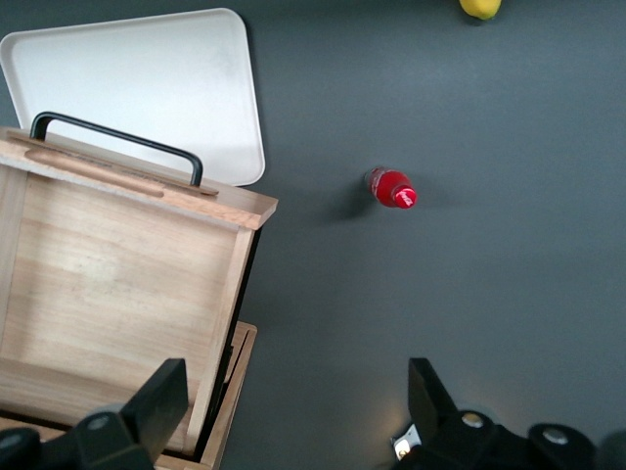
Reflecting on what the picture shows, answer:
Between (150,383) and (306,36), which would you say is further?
(306,36)

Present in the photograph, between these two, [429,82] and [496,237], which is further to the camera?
[496,237]

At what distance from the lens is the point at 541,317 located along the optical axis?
0.717 m

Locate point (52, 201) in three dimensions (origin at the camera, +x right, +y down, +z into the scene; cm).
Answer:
(-30.1, -3.9, 42.3)

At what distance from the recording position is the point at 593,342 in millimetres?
734

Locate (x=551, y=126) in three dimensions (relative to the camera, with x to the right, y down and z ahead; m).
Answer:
(0.392, -0.182, 0.626)

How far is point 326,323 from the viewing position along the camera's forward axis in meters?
0.708

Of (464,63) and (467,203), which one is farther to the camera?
(467,203)

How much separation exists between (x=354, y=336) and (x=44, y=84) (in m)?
0.671

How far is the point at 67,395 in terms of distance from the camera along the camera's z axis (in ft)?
1.424

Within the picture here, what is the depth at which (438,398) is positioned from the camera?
108mm

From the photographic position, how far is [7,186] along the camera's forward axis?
399mm

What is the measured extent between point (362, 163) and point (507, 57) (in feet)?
0.927

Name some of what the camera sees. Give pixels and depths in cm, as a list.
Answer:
- tray (147, 78): 58.9 cm

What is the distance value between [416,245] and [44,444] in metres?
0.627

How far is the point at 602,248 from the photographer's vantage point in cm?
68.5

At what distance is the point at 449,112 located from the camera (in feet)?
2.022

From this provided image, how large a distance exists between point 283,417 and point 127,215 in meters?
0.534
